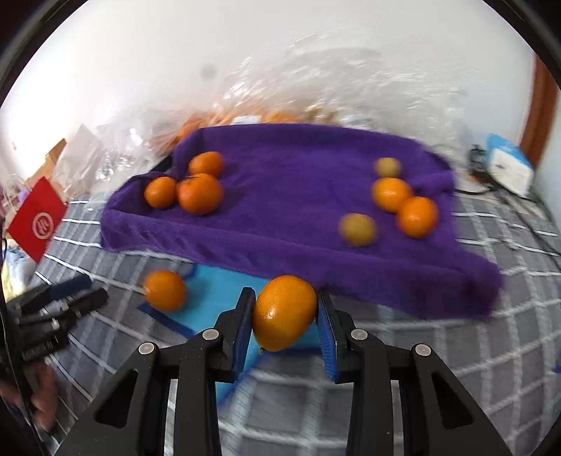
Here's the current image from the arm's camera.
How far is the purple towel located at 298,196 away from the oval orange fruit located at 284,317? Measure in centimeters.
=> I'd say 14 cm.
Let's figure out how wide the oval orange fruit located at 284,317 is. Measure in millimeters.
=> That'd be about 30 mm.
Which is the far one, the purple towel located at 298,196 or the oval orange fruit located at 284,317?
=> I'd go with the purple towel.
